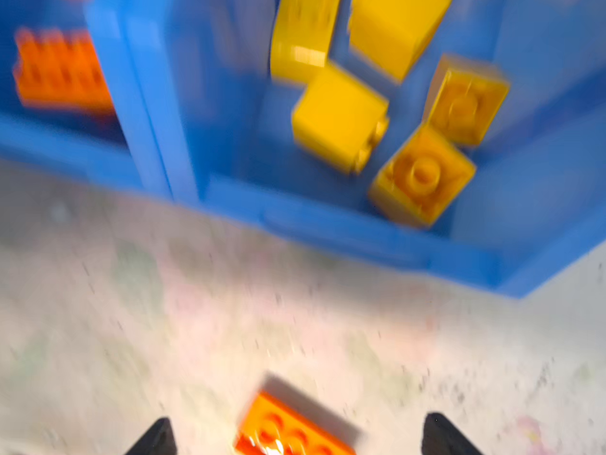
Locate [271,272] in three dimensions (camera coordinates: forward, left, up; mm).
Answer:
(199, 20, -27)

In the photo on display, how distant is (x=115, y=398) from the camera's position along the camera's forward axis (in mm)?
193

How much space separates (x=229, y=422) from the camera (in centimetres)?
19.1

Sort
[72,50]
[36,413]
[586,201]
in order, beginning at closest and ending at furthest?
[586,201], [72,50], [36,413]

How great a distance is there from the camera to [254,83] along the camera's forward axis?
0.180m

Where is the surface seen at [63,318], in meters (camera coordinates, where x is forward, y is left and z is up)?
(0.198, 0.153, -0.054)

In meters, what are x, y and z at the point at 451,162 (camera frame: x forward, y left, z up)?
(0.160, -0.071, 0.029)

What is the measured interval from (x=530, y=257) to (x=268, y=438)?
156 mm

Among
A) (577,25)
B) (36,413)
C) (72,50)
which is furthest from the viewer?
(36,413)

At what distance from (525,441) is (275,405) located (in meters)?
0.146

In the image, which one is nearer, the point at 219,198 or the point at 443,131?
the point at 219,198

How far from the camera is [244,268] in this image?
0.656 feet

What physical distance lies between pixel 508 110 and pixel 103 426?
28.5 cm

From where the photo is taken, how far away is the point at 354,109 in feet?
0.564

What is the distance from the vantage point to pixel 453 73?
176 millimetres

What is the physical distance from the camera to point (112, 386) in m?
0.193

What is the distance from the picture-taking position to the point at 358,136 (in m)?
0.171

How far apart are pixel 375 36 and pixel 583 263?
0.172 meters

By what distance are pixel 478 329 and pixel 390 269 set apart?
0.060 m

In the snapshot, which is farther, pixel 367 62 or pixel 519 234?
pixel 367 62

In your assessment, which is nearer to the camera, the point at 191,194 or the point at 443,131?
the point at 191,194

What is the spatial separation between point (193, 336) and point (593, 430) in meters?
0.239

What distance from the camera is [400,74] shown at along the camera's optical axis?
0.196 metres
